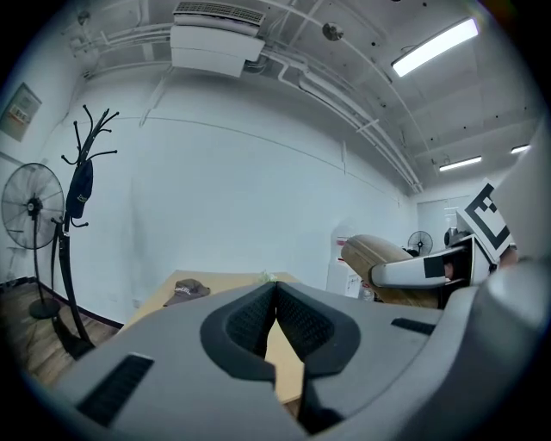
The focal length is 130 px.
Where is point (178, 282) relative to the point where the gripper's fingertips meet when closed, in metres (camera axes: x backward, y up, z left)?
(-0.457, -0.289, 0.530)

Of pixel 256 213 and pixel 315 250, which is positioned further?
pixel 315 250

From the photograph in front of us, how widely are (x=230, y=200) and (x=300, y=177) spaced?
35.29 inches

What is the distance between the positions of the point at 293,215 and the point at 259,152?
808 mm

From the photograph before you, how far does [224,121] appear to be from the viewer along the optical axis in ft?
3.924

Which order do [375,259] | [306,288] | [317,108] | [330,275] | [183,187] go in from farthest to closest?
[317,108] > [330,275] > [183,187] > [375,259] > [306,288]

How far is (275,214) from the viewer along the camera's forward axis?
138.5 centimetres

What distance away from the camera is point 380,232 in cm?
249.5

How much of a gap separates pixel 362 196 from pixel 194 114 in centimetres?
284.9

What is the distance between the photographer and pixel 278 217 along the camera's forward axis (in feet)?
4.601

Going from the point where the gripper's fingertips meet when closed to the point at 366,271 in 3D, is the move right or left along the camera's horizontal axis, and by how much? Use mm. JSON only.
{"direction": "right", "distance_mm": 111}

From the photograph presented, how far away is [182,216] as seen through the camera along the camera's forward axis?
1002 millimetres

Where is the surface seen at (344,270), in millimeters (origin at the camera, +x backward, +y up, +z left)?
(-1444, -638, -854)

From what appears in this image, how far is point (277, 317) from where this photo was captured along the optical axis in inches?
3.90

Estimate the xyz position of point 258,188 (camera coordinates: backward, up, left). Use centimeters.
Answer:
(-132.7, 32.5, 17.7)

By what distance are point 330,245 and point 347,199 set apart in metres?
0.850

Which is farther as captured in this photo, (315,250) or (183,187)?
(315,250)

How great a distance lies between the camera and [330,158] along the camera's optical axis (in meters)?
1.866

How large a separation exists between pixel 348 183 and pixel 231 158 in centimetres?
186.2

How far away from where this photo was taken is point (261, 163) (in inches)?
53.47

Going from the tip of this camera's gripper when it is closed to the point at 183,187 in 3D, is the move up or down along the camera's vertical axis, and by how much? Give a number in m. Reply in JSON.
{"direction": "up", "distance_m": 0.343}

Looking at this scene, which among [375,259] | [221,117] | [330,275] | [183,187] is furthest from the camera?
[330,275]

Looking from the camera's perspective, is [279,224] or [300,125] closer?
[279,224]

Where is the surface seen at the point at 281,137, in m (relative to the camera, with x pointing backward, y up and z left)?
(-1.497, 1.044, -0.068)

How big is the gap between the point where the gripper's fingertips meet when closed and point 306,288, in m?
0.022

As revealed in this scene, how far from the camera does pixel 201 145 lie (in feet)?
3.588

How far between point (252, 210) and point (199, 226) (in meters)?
0.524
